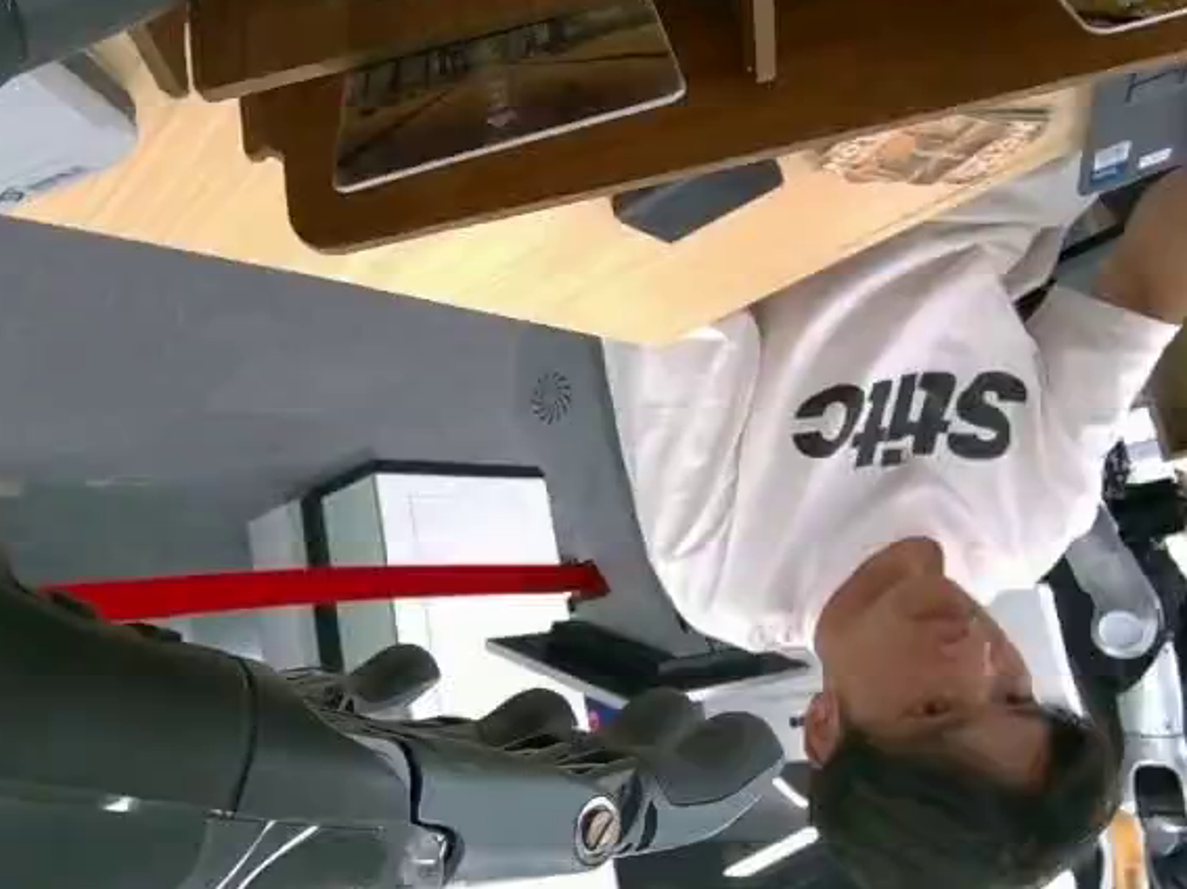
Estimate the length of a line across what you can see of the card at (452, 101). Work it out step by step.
Actual span ≈ 5.6 cm
Edges: (335, 135), (668, 41)
Span in pixels = √((668 - 335)² + (135 - 41)²) = 346 px
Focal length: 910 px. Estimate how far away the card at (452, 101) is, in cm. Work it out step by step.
Distance from the camera = focal length · actual span / span in pixels = 910 · 5.6 / 346 = 14.7 cm
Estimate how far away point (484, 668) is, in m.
3.945
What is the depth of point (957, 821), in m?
0.616
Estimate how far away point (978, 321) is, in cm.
76.8
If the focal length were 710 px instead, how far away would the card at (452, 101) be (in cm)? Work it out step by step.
Distance from the camera = focal length · actual span / span in pixels = 710 · 5.6 / 346 = 11.5 cm
